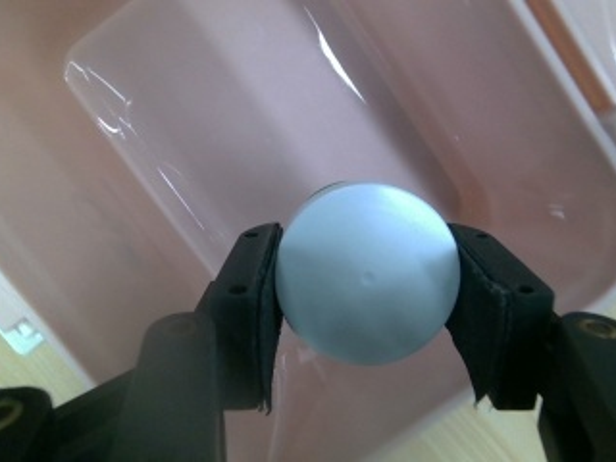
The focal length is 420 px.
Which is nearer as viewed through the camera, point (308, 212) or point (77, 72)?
point (308, 212)

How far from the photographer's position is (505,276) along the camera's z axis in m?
0.07

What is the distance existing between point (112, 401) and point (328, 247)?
0.05 meters

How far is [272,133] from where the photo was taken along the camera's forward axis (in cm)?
23.7

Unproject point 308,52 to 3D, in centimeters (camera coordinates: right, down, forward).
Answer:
(0.1, -9.8, 23.0)

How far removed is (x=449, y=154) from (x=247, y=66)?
4.89 inches

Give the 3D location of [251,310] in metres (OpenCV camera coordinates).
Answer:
(-0.010, 0.014, 0.073)

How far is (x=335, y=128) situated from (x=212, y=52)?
3.11 inches

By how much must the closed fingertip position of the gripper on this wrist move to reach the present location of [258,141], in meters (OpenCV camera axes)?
(-0.041, -0.057, 0.126)

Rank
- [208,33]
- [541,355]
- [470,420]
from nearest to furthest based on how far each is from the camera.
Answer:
1. [541,355]
2. [208,33]
3. [470,420]

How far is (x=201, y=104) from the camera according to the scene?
0.773 ft

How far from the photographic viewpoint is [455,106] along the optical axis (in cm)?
22.1

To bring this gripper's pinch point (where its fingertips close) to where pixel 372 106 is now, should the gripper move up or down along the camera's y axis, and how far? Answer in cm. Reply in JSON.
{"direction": "up", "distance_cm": 7.6}

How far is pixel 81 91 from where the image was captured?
0.774 feet

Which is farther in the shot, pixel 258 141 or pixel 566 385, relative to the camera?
pixel 258 141

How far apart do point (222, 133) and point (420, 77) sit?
0.376 feet

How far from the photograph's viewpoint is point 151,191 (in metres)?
0.24

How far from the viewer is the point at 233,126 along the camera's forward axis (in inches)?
9.32

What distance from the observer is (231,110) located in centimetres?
23.6

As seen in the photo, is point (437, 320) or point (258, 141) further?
point (258, 141)

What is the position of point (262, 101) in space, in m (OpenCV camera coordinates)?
(-0.025, -0.073, 0.235)

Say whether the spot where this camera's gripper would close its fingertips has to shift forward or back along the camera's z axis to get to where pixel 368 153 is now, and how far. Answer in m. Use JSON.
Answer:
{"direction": "forward", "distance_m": 0.126}

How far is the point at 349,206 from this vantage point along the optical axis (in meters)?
0.09

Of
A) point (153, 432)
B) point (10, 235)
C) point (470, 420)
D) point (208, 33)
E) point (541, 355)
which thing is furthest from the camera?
point (470, 420)

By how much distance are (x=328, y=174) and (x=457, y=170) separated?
0.245ft

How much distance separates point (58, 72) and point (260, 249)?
21.0 centimetres

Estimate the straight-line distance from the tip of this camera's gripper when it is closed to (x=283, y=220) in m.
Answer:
0.14
